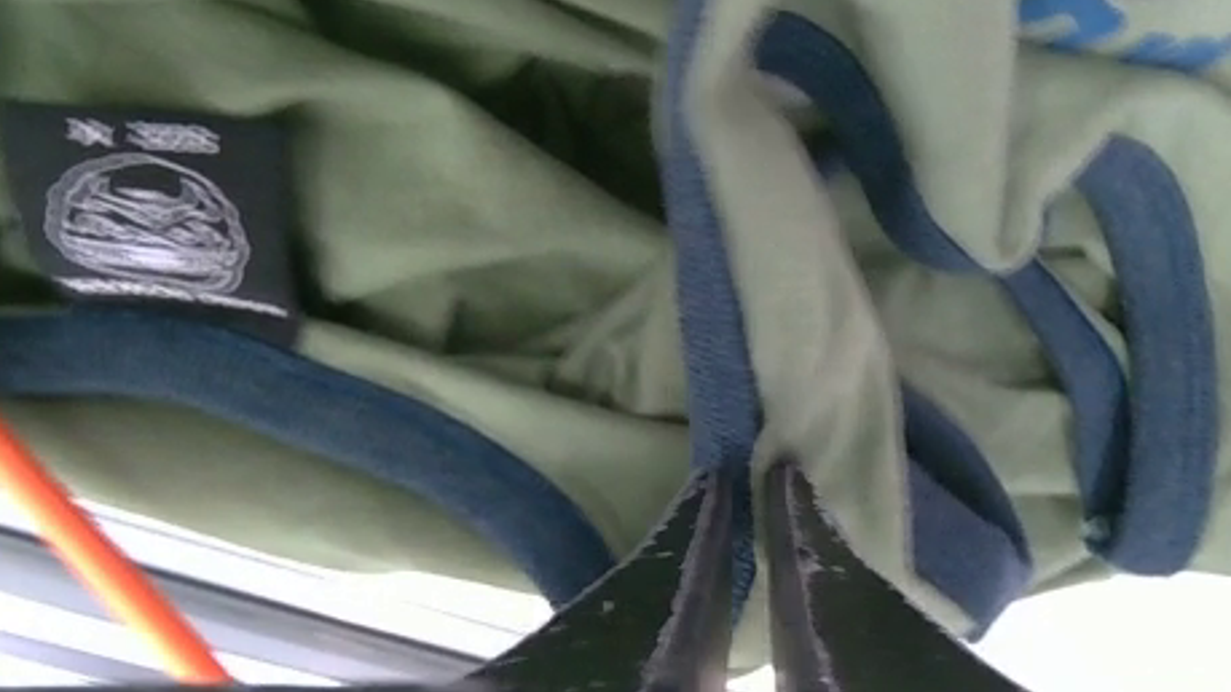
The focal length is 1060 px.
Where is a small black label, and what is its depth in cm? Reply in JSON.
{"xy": [146, 205], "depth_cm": 16.0}
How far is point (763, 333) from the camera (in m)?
0.135
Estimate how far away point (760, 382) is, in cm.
13.5
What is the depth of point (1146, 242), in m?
0.206
